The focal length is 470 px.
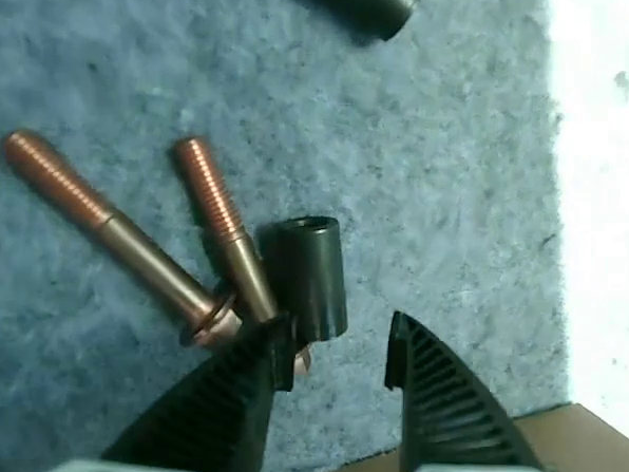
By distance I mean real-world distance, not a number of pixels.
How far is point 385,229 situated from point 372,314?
0.029 meters

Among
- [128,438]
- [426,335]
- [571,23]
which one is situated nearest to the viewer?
[128,438]

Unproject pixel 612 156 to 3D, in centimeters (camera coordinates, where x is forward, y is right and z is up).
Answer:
(17.2, 11.0, 2.9)

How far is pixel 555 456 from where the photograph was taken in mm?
161

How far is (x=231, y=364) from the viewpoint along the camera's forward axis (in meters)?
0.102

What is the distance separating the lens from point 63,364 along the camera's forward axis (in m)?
0.136

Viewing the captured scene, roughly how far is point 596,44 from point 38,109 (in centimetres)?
17.4

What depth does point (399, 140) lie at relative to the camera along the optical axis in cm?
14.9

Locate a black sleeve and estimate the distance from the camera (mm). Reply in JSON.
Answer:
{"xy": [309, 270], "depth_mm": 133}

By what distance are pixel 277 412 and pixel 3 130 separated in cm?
11.1

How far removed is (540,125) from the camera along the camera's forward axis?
0.161m

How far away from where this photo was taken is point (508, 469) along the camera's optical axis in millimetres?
75

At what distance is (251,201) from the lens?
0.140 m

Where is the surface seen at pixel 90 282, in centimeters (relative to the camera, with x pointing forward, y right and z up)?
(13.3, -6.1, -1.3)

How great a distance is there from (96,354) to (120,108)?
69mm

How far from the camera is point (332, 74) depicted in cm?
13.9

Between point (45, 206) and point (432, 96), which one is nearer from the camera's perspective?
point (45, 206)

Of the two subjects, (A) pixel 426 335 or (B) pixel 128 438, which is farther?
(A) pixel 426 335
